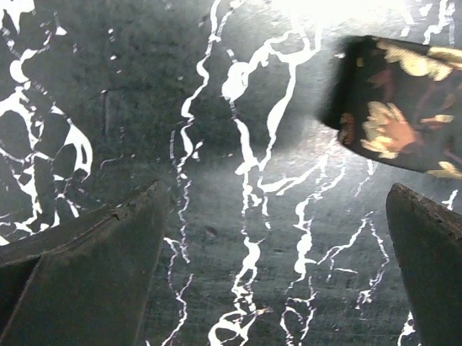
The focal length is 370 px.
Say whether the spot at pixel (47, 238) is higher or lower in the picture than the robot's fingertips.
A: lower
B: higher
A

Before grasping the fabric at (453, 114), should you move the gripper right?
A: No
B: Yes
B

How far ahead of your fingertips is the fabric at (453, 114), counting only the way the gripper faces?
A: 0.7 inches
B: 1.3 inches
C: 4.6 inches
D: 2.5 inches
B

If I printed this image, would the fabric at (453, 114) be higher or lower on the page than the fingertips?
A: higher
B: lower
A

